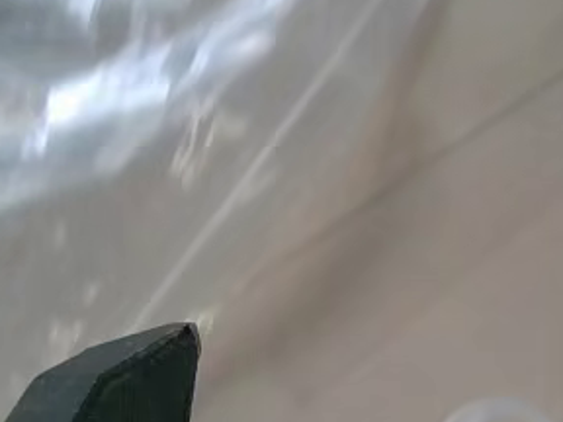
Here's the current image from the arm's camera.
sensor-to-point (556, 221) distance: 216 mm.
lens-to-point (470, 292) distance: 203 mm.
range point (470, 292) to point (317, 360): 46 mm.
camera-to-point (370, 65) distance: 232 mm.
camera-nearest of point (141, 370) and point (520, 34): Point (141, 370).
point (317, 360) vs point (415, 45) farther: Point (415, 45).
real distance point (556, 221) to point (370, 65): 71 mm.
